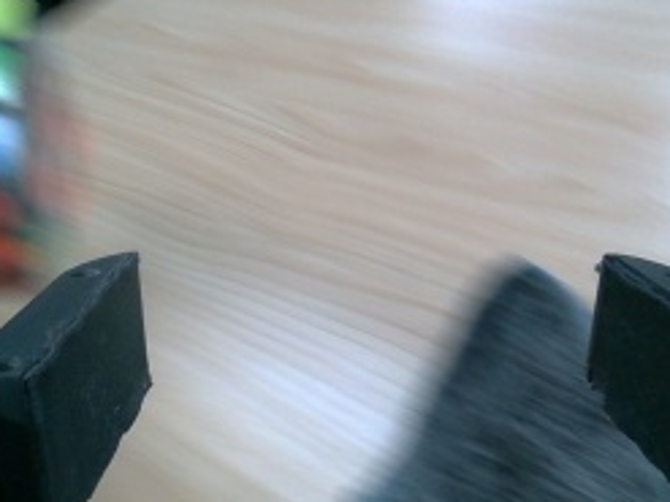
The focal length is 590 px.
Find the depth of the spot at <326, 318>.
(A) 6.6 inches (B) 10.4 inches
(B)
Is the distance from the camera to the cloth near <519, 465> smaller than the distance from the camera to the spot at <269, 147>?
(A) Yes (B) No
(A)
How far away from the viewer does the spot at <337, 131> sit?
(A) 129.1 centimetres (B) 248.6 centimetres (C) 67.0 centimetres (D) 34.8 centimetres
(D)
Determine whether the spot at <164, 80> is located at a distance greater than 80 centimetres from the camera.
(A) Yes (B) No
(B)
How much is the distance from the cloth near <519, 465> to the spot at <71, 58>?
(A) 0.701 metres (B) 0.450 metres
(B)
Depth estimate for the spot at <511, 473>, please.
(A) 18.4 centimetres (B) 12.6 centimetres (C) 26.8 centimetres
(A)
